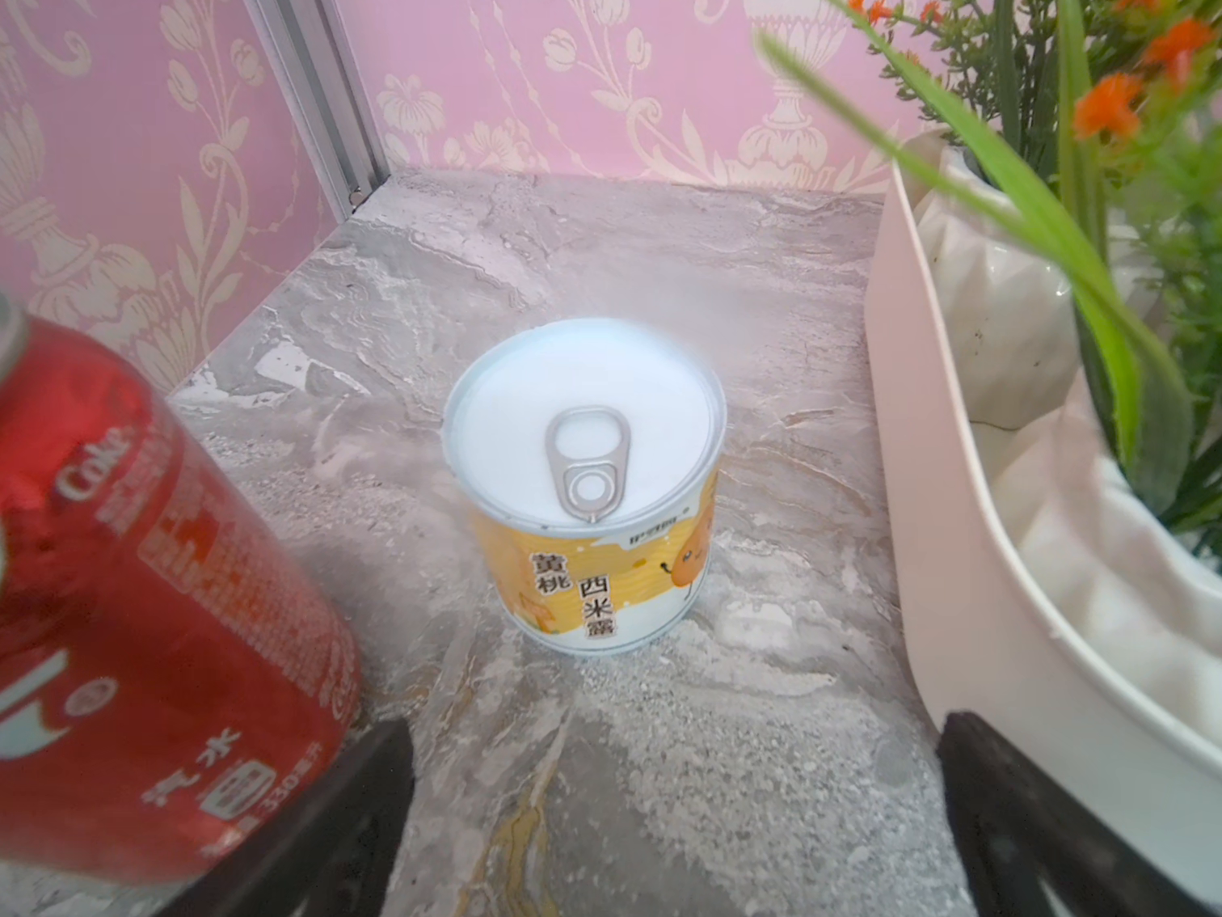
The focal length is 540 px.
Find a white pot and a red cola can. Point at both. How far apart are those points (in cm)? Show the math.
White pot: pixel (993, 291), depth ≈ 19.2 cm
Red cola can: pixel (77, 585), depth ≈ 7.6 cm
Gap across the image ≈ 20.7 cm
Depth gap = 19.2 - 7.6 = 11.6 cm
Straight-line distance = √(gap across the image² + depth gap²) = √(20.7² + 11.6²) = 23.7 cm
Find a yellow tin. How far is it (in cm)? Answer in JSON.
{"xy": [589, 476], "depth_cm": 13.3}
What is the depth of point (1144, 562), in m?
0.097
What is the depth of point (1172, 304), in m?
0.090
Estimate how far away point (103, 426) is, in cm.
8.1
